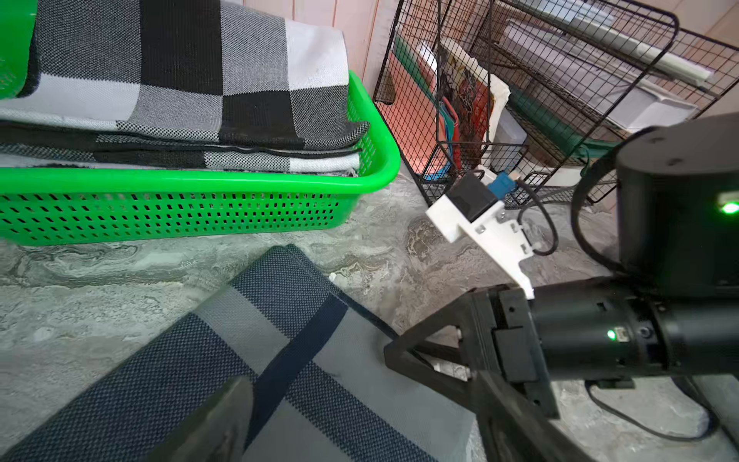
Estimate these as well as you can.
How should the jaws travel relative to themselves to get to the green basket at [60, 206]? (in mm) -> 207 left, 26 up, 104 forward
